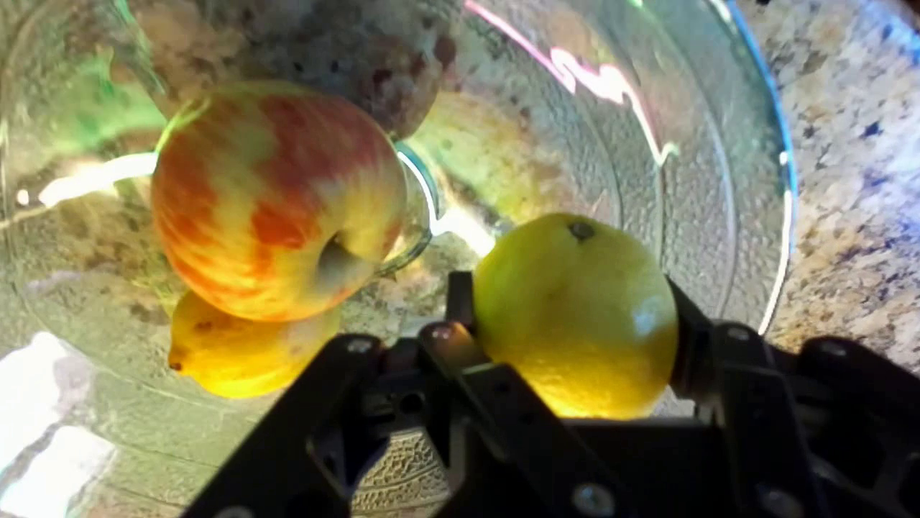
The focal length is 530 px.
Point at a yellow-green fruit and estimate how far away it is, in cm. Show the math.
Pixel: (573, 299)
Opposite edges: (498, 242), (665, 386)
Size in pixels = √((665 - 498)² + (386 - 242)²) = 221 px
Actual size ≈ 5.7 cm
Distance = focal length · actual size / size in pixels = 530 · 5.7 / 221 = 13.7 cm
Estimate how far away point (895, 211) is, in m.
0.278
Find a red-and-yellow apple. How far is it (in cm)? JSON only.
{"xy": [279, 182], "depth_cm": 14.7}
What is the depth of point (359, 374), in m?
0.106
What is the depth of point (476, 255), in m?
0.267
